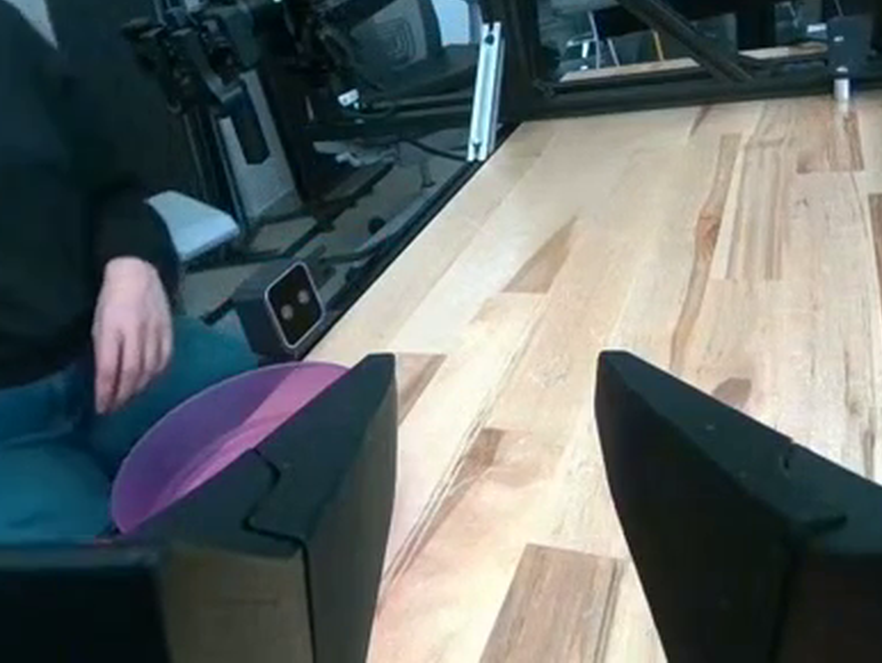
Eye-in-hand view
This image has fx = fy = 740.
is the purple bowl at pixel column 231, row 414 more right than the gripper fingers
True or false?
false
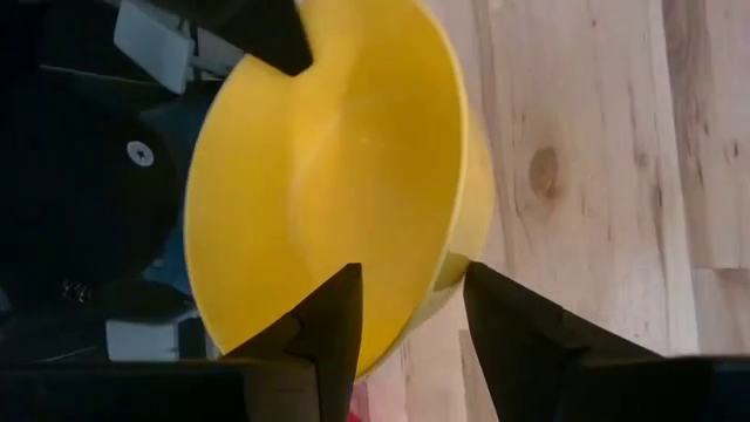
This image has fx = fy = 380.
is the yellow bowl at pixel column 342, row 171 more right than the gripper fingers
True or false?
false
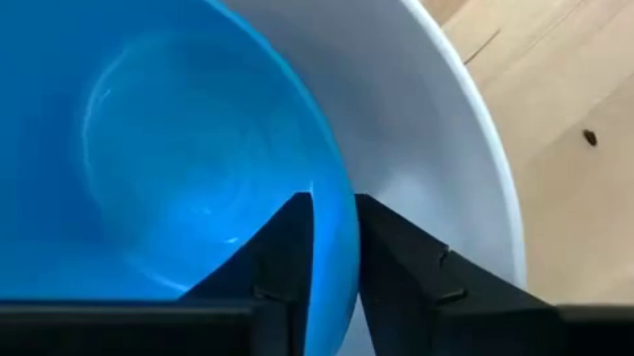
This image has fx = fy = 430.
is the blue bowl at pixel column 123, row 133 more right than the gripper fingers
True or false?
false
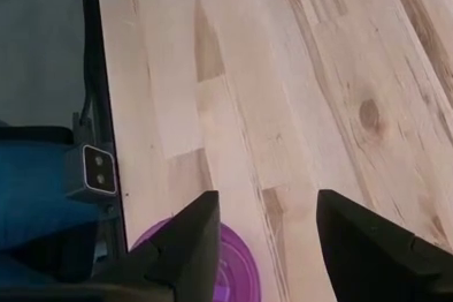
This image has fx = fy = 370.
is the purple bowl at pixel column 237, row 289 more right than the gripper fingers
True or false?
false
